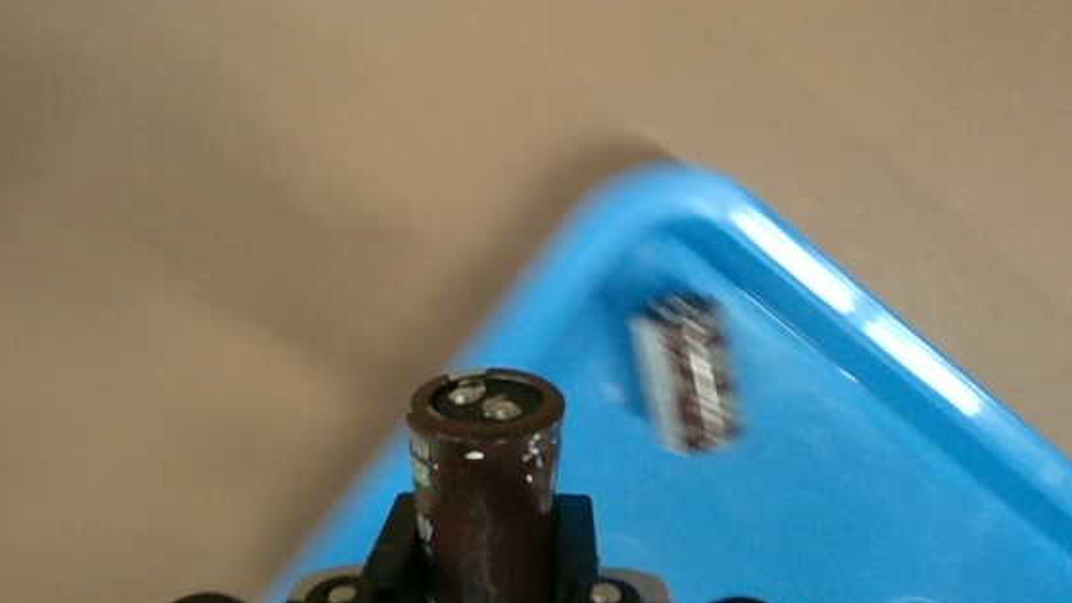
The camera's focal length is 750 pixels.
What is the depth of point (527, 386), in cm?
14.3
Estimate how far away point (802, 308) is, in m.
0.244
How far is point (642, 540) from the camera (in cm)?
27.9
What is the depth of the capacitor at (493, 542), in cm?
13.3
